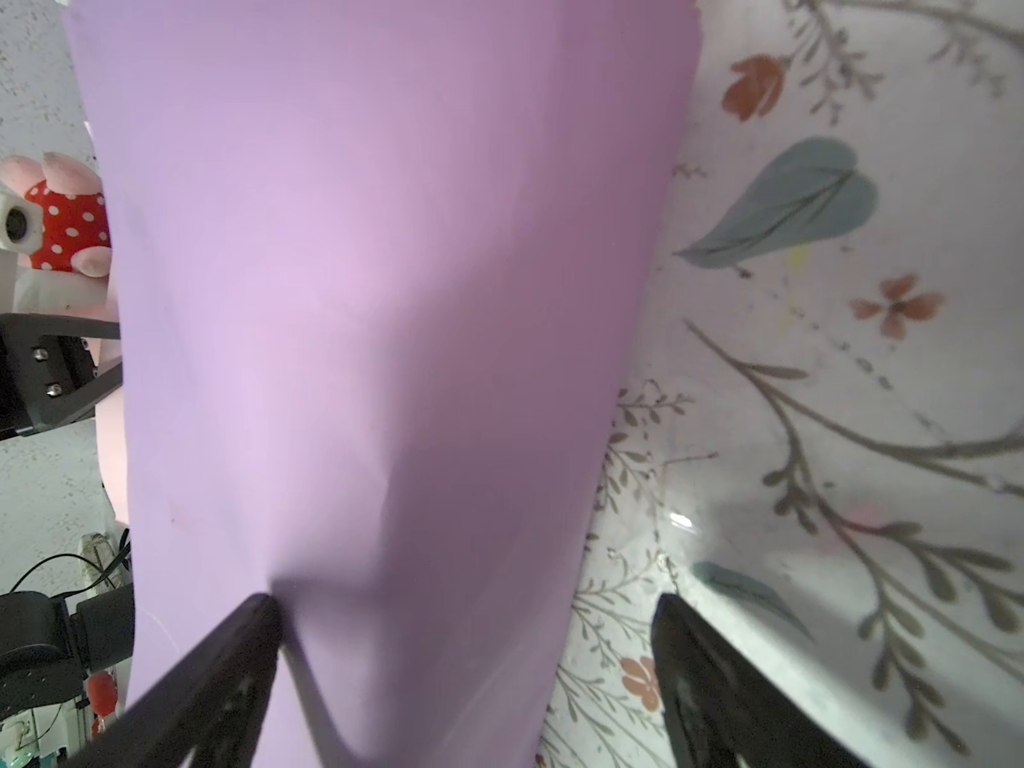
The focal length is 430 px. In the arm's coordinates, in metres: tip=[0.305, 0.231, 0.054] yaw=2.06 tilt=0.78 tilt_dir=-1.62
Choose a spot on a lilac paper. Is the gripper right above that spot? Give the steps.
Lilac paper: pixel (388, 174)
Going straight down, the gripper lands at: (561, 550)
Error right in the picture: about 0.008 m (measured parallel to the ground, though from here the point appears left of the landing spot)
Error up in the picture: about 0.079 m
Picture right, in the arm's axes = (cos(yaw), sin(yaw)) = (cos(2.06), sin(2.06)) = (-0.470, 0.883)
Picture up, in the arm's axes = (-sin(yaw), cos(yaw)) = (-0.883, -0.470)
Move = error right * picture right + error up * picture up = 0.008 * (-0.470, 0.883) + 0.079 * (-0.883, -0.470) = (-0.074, -0.030) m
New position = tip + move = (0.305, 0.231) + (-0.074, -0.030) = (0.231, 0.201) m
Distance to move = sqrt((-0.074)^2 + (-0.030)^2) = 0.080 m
Lined up (within 0.02 m)? 0.080 >= 0.02, so no
